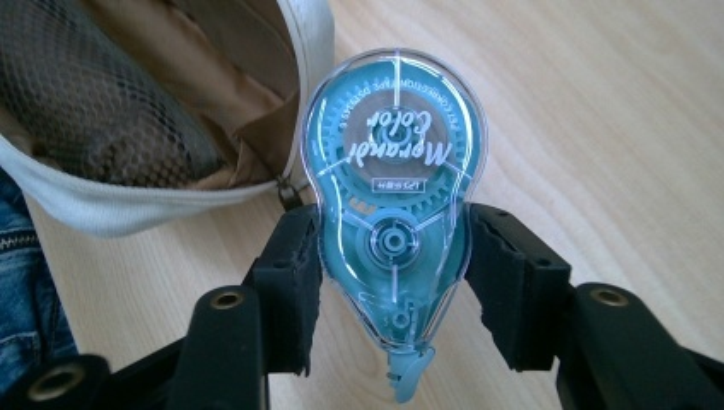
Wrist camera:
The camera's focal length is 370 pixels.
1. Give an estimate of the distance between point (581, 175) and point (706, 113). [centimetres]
8.3
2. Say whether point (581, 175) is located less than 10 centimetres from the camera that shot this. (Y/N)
N
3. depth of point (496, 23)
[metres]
0.223
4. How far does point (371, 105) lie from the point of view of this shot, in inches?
3.6
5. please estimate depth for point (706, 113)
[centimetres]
20.5
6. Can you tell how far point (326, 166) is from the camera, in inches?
3.7
